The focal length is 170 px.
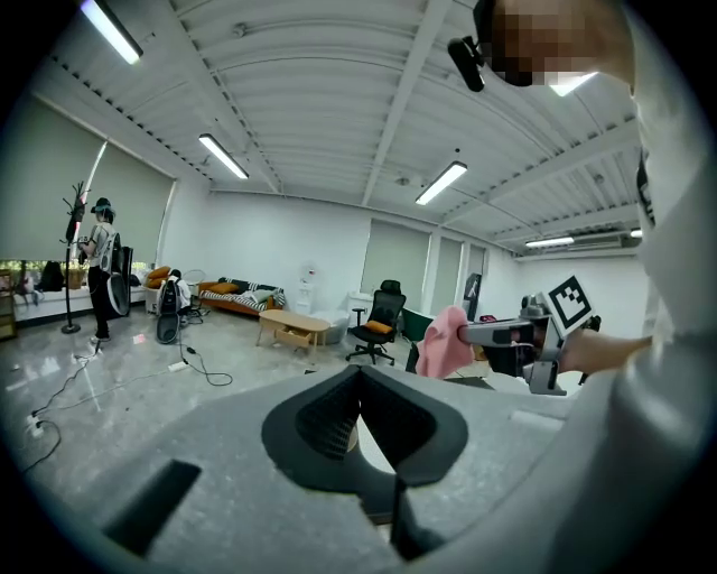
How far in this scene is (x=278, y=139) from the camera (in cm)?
184.5

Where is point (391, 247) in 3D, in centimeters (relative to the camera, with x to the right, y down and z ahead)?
(75.3, -79.2, 377.8)

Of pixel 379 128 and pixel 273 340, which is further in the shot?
pixel 273 340

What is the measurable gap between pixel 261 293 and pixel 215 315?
0.984m

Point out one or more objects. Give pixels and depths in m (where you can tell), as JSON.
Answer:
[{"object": "person", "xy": [102, 264]}, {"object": "tall stand", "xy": [68, 285]}, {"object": "sofa", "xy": [241, 297], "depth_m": 2.804}, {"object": "low wooden table", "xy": [292, 330], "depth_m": 1.925}, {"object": "ribbed white ceiling", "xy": [335, 125], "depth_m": 1.571}]

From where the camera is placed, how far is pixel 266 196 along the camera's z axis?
10.932ft

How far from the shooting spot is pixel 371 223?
3710mm

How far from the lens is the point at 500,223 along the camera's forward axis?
3.106 m

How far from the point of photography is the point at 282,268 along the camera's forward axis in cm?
340.3

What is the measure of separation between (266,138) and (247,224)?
2.030 metres

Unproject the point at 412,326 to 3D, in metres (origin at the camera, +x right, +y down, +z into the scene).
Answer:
(1.102, 0.916, 3.284)

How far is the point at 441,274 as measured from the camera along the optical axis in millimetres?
3930

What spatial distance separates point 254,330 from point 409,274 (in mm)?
3344

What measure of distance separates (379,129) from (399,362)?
3.079 metres

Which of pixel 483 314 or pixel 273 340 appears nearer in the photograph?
pixel 273 340

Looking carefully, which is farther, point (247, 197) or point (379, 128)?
point (247, 197)

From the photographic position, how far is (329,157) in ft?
7.355

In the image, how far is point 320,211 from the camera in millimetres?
3509
